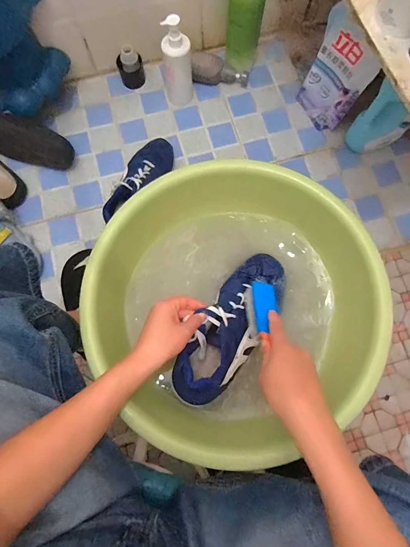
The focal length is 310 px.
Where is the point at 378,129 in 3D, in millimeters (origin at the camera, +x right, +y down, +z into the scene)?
(403, -335, 717)

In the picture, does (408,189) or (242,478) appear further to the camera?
(408,189)

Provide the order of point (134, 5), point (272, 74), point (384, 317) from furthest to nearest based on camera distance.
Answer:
point (272, 74) > point (134, 5) > point (384, 317)

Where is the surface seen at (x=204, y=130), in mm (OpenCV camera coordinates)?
(-2, -381, 823)

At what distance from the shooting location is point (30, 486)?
28.4 cm

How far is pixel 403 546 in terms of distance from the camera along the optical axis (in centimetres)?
25.7

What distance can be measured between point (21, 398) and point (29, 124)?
28.53 inches

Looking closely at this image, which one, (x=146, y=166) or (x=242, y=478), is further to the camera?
(x=146, y=166)

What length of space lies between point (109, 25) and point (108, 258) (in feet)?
2.217

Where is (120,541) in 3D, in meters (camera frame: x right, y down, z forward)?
(-0.089, 0.282, 0.326)

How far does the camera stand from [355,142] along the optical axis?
30.33 inches

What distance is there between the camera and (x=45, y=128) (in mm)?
790

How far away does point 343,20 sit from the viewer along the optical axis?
2.177 ft

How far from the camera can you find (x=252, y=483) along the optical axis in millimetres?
410

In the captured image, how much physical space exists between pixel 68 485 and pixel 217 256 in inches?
14.80

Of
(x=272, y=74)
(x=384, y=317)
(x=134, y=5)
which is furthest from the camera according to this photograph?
(x=272, y=74)

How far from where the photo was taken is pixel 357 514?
267mm

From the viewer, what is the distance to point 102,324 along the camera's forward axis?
1.398 ft

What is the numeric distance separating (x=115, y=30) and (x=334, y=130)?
0.612m

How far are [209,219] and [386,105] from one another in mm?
485

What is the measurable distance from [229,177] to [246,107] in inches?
18.77

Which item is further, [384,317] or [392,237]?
[392,237]

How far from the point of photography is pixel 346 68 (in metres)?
0.697
